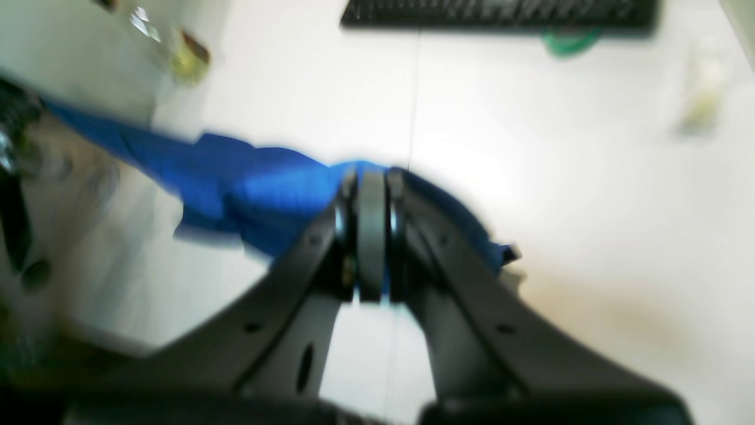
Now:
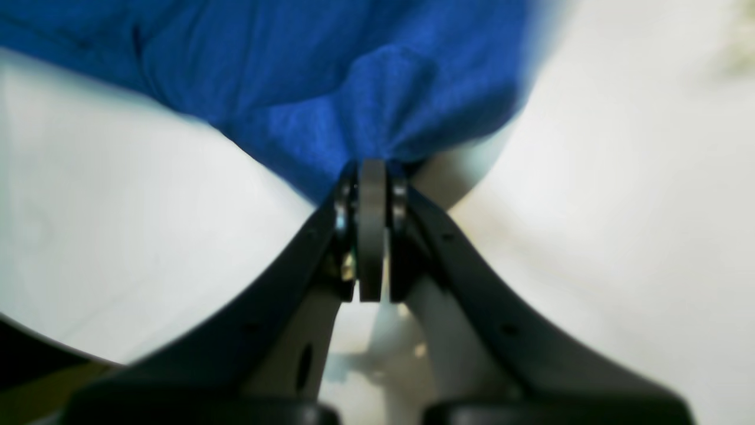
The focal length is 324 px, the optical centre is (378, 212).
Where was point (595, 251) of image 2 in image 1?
[599, 263]
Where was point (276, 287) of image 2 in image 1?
on the gripper
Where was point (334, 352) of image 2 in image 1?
[416, 355]
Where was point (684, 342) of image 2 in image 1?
[693, 329]
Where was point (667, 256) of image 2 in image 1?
[659, 261]
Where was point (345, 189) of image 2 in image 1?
on the gripper
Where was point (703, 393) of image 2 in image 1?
[723, 372]
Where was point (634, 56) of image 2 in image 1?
[601, 128]
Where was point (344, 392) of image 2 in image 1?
[426, 387]
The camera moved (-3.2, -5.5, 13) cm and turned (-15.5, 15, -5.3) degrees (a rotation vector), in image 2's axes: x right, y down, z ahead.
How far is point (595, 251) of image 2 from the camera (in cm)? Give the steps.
In image 1: (599, 263)
Lens distortion: small
With the camera's turn undone = (599, 263) rotated by (15.5, -15, 5.3) degrees = (489, 188)
Parallax in x = 489 - 595 = -106 px
Pixels from centre = 489 - 378 = 111 px
Depth = (focal length · move right - pixels from centre · move ahead) / parallax = (324 · (-3.2) - 111 · 13) / (-106) = (-1036.8 - 1443) / (-106) = -2479.8 / (-106) = 23.4 cm
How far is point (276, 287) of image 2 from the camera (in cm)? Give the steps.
In image 1: it moves with the camera, so can't triangulate
Estimated depth ≈ 6.7 cm
